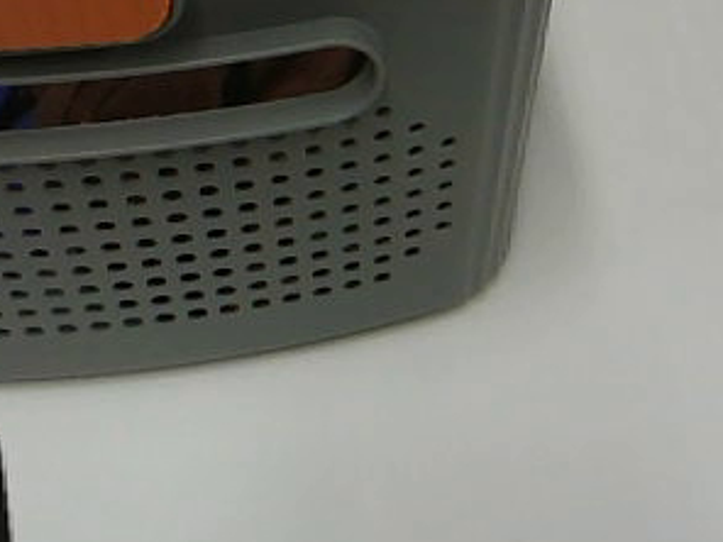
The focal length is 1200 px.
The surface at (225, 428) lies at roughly 0.416 m from the camera.
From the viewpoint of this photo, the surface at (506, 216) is 0.417 m away.
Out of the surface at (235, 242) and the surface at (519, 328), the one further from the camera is the surface at (519, 328).
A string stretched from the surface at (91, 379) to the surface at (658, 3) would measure 0.302 m.
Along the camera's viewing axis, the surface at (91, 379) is 0.428 m out.
